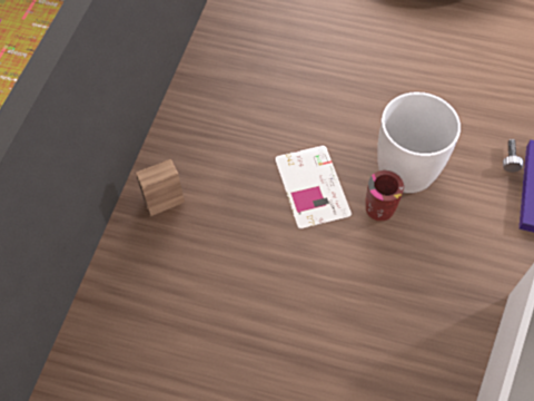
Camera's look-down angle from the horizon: 60°
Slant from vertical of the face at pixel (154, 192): 0°
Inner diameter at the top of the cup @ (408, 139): 7 cm
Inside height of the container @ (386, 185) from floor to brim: 4 cm
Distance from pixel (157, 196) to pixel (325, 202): 16 cm
